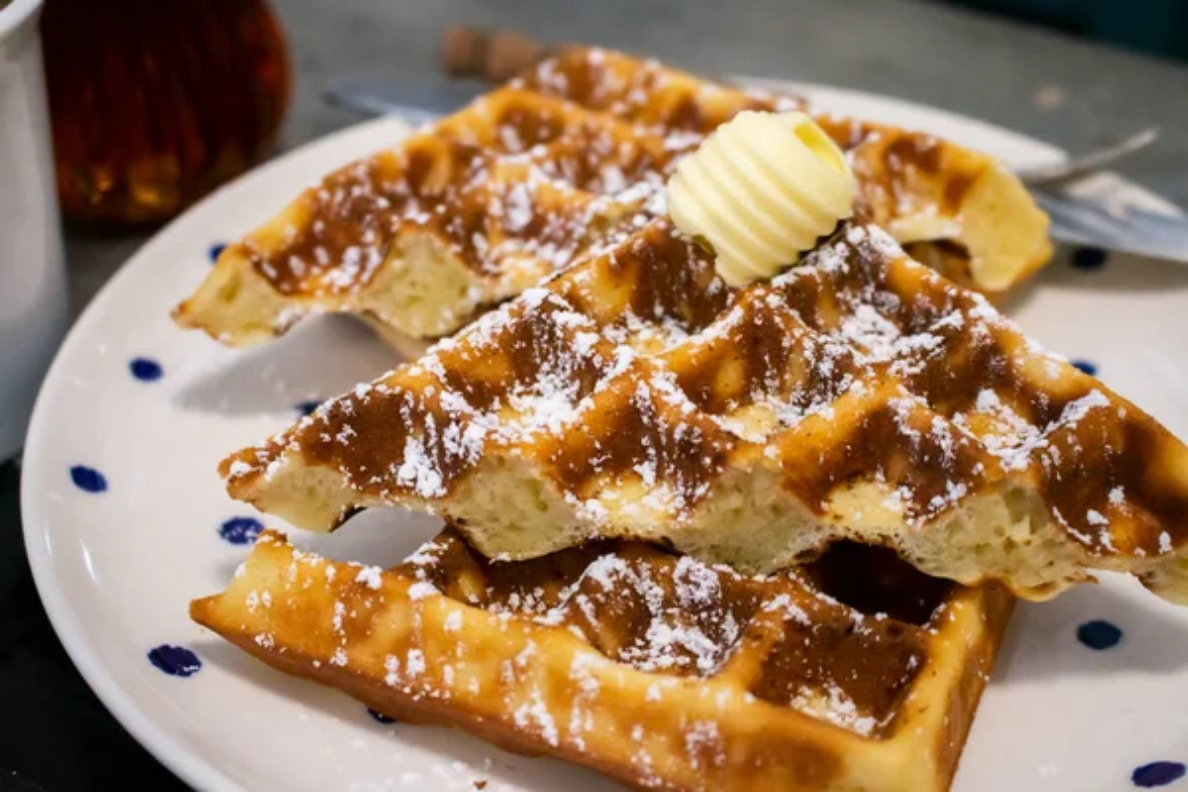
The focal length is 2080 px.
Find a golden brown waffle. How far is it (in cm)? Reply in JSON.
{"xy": [567, 204], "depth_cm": 34.1}
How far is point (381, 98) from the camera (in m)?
0.42
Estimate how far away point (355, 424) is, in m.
0.29
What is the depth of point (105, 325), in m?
0.35
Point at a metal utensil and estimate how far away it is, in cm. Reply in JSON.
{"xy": [1086, 161], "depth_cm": 38.8}
